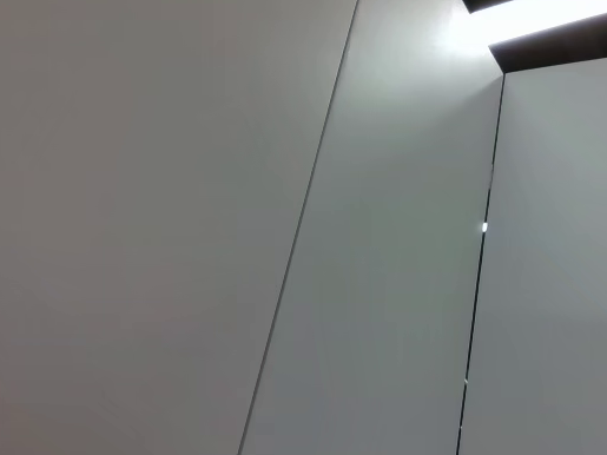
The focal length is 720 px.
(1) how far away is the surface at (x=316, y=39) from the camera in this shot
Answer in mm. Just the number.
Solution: 699
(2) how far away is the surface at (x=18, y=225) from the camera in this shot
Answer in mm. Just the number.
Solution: 430
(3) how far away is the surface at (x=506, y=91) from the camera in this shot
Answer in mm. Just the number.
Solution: 1130
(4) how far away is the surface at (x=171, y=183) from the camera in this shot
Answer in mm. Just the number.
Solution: 528
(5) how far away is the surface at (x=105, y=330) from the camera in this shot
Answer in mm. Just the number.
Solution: 470
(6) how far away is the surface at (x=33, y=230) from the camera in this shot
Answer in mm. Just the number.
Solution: 438
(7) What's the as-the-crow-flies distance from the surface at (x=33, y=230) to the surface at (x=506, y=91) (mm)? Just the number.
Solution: 870
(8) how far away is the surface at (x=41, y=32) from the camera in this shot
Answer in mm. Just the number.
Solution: 456
